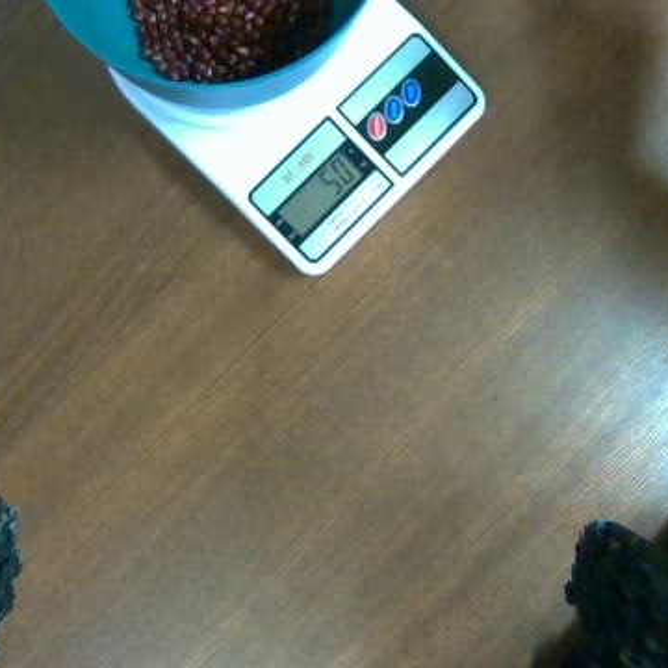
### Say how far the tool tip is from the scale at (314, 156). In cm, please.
About 28.8 cm

